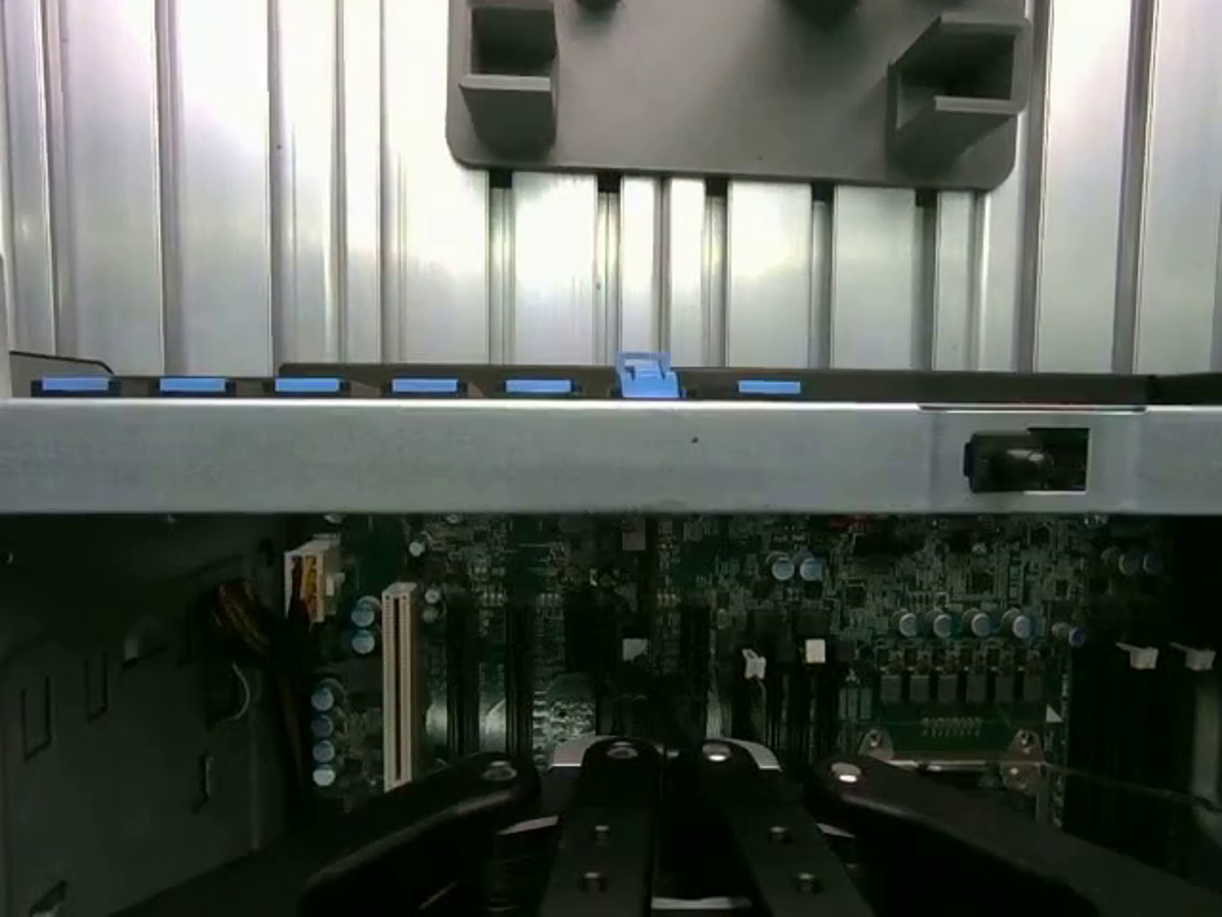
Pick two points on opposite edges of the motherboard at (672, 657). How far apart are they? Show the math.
Actual size ~ 27.1 cm
Endpoints: (315, 649), (1069, 667)
Size in pixels = sqrt((1069 - 315)**2 + (667 - 649)**2) = 754 px
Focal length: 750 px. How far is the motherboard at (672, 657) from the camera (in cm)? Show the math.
Depth = focal length * actual size / size in pixels = 750 * 27.1 / 754 = 27.0 cm
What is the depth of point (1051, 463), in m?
0.116
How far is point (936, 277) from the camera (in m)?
0.281
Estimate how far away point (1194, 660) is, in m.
0.254
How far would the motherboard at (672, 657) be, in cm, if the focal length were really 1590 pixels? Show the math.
Depth = focal length * actual size / size in pixels = 1590 * 27.1 / 754 = 57.1 cm
